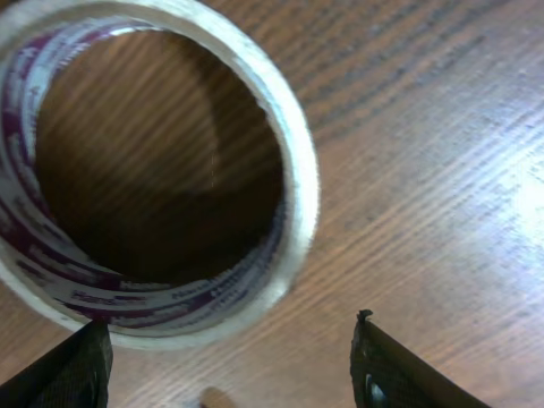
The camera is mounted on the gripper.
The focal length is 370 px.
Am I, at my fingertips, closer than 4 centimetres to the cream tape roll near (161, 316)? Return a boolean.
True
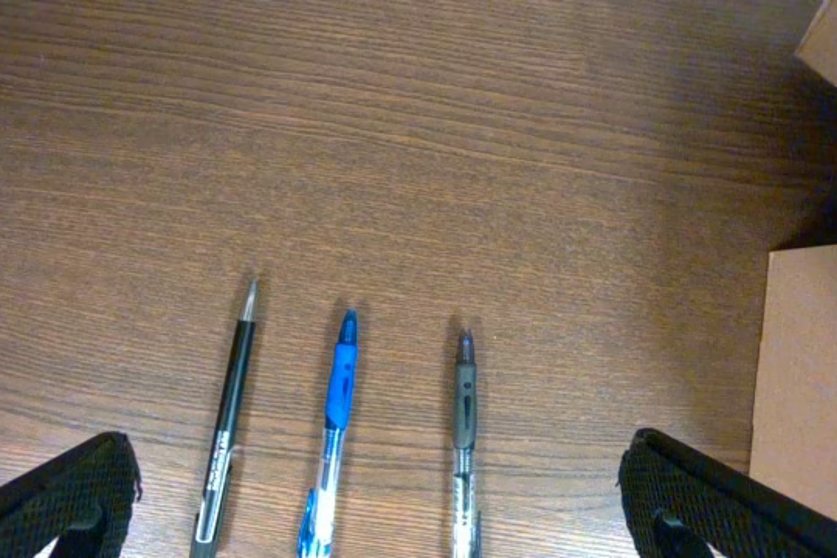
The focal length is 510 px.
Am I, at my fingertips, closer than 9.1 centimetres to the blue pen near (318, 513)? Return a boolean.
False
